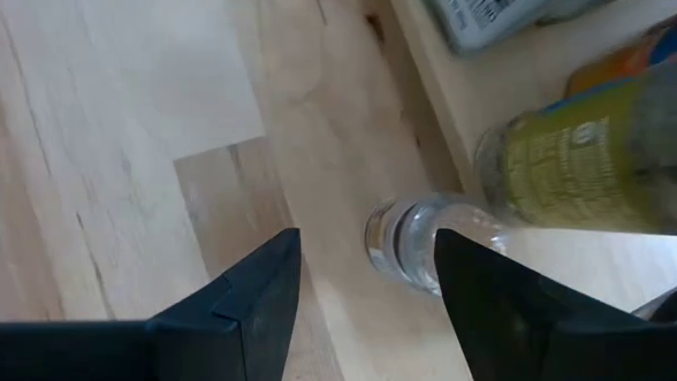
Q: Relative to the gripper, how far over to the left or right is the yellow-green labelled jar seen at (587, 161)?
A) right: 5.4cm
B) left: 5.4cm
A: A
Q: How much up or down, in end-effector terms, separates the jaws' aim from the yellow-green labelled jar seen at (587, 161)?
A) down: 2.7cm
B) up: 2.7cm
A: B
